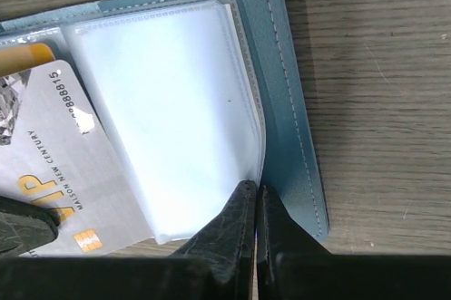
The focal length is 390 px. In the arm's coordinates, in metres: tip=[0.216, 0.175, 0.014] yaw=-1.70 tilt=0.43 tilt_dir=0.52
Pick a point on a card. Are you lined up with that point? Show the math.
Card: at (12, 135)
Spot straight below the gripper: (260, 185)
Gap right in the image ~ -0.082 m
Gap up in the image ~ 0.026 m
Image right, in the arm's axes = (cos(yaw), sin(yaw)) = (cos(-1.70), sin(-1.70)) = (-0.129, -0.992)
Image up, in the arm's axes = (-sin(yaw), cos(yaw)) = (0.992, -0.129)
Move = gap right * image right + gap up * image up = -0.082 * (-0.129, -0.992) + 0.026 * (0.992, -0.129) = (0.036, 0.078) m
Target = tip + move = (0.216, 0.175) + (0.036, 0.078) = (0.252, 0.253) m
Distance to move = sqrt(0.036**2 + 0.078**2) = 0.086 m
Lined up (within 0.02 m)? 0.086 >= 0.02, so no
